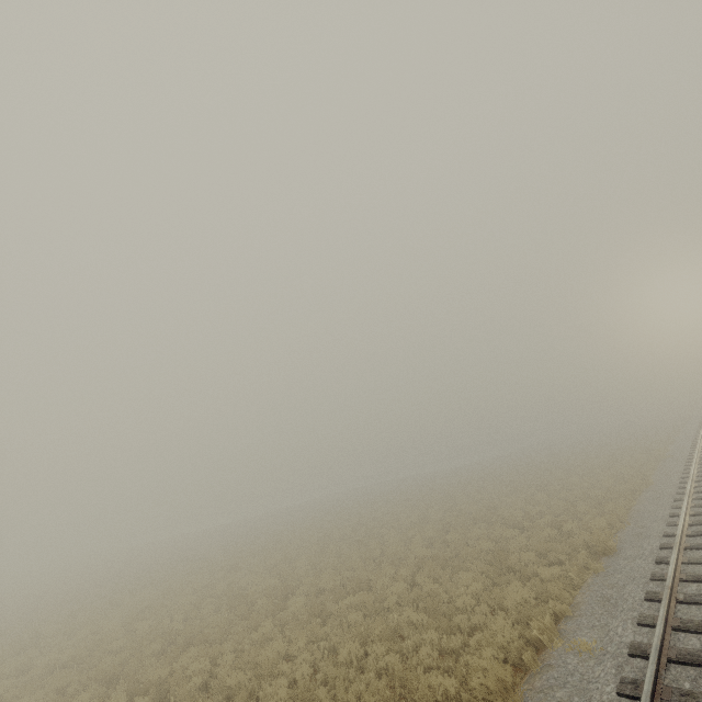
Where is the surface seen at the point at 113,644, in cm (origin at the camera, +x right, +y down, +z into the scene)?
(-912, 1127, 1348)

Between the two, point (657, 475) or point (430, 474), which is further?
point (430, 474)

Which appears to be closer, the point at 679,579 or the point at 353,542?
the point at 679,579

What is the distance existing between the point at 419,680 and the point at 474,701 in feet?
5.05

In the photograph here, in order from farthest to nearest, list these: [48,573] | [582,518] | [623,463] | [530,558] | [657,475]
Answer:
1. [48,573]
2. [623,463]
3. [657,475]
4. [582,518]
5. [530,558]

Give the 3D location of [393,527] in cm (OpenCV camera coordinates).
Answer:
(265, 1107, 2206)

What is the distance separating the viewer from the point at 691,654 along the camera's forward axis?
5.80 metres

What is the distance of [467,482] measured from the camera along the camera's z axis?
34.8 metres

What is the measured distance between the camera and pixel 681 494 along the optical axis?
1434 cm

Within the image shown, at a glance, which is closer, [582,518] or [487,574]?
[487,574]

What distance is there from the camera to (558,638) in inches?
289

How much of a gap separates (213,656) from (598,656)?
1037cm

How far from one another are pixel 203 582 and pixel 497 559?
16972mm

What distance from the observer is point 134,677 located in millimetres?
10727

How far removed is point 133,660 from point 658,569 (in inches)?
621

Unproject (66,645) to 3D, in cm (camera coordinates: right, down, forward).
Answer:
(-1240, 1283, 1529)

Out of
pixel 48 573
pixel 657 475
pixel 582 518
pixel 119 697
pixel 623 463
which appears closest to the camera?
pixel 119 697

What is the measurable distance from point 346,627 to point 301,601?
336 centimetres

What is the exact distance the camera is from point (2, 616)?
25609mm

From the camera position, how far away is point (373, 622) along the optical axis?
1096cm

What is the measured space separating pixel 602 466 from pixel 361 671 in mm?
24966

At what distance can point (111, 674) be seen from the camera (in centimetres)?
1117
